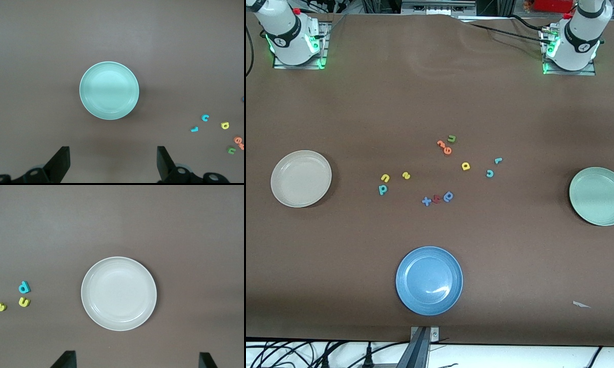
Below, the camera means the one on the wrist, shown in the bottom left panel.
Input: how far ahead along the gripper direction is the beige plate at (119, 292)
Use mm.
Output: 400 millimetres
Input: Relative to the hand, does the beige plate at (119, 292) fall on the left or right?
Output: left
